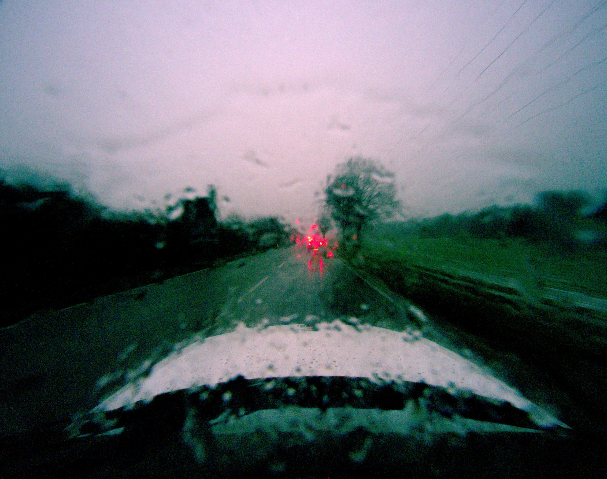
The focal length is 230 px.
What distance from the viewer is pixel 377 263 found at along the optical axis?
13608 millimetres

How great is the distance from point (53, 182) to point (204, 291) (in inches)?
356

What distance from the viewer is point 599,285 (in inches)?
548

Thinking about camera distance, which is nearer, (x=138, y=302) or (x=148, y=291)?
(x=138, y=302)

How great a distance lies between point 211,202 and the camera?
711 inches

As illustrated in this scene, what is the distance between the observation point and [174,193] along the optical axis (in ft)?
101

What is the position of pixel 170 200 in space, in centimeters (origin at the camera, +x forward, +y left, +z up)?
(3072, 1857, 505)

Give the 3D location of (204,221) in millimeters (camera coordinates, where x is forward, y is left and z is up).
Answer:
(18147, 8238, 1325)

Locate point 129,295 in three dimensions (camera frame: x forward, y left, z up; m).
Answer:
(6.59, 5.17, -1.65)

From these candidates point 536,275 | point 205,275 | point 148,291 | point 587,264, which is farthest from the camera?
point 587,264

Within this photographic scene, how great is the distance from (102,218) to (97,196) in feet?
12.5

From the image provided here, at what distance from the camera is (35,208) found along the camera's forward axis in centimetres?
1093

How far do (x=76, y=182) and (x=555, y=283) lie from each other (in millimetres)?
27431

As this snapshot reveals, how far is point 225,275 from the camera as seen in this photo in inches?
387

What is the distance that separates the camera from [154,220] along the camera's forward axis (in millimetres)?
30080

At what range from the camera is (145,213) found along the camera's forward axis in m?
29.6

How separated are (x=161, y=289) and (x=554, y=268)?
3115 centimetres

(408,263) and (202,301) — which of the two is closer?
(202,301)

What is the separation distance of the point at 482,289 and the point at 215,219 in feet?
60.2

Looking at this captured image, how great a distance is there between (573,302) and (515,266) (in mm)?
14341

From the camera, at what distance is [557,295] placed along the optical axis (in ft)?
39.8

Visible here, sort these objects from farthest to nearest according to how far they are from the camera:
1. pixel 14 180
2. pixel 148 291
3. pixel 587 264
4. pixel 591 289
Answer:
pixel 587 264 > pixel 591 289 > pixel 14 180 > pixel 148 291

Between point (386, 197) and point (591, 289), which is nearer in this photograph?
point (591, 289)
